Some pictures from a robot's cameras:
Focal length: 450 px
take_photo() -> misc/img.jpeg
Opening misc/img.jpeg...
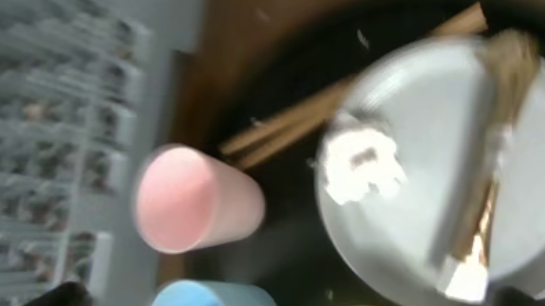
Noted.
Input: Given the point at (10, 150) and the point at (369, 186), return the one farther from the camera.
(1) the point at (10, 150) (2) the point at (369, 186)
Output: (1) the point at (10, 150)
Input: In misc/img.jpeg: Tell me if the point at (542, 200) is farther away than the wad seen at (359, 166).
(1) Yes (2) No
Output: (2) No
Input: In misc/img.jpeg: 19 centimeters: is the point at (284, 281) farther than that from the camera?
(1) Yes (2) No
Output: (1) Yes
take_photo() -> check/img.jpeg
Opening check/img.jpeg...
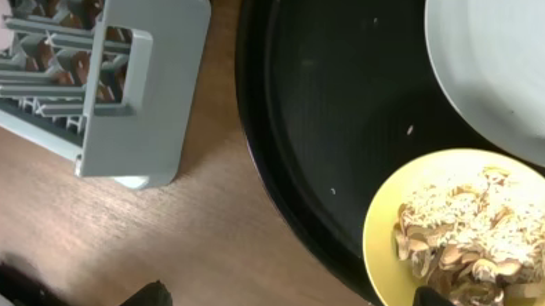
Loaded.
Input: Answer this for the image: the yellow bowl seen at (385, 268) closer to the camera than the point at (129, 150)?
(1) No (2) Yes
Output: (2) Yes
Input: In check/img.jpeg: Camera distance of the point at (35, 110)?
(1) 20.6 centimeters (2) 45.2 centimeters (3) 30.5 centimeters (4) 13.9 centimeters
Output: (2) 45.2 centimeters
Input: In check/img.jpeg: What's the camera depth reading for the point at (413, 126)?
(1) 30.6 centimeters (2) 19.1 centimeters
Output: (1) 30.6 centimeters
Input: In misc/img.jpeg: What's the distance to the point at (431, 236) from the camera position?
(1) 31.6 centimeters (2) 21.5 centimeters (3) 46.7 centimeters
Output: (1) 31.6 centimeters
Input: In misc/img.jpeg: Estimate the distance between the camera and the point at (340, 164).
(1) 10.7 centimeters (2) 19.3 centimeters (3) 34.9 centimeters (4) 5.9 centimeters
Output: (3) 34.9 centimeters
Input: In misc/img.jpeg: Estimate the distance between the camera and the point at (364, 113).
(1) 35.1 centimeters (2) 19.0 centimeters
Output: (1) 35.1 centimeters
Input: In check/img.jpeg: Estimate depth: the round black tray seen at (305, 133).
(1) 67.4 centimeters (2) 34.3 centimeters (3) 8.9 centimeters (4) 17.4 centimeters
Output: (2) 34.3 centimeters
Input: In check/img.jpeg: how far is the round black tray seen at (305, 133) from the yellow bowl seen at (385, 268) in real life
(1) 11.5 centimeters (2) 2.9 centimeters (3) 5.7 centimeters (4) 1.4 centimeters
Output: (1) 11.5 centimeters
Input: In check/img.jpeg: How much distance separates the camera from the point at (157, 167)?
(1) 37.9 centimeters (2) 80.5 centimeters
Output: (1) 37.9 centimeters
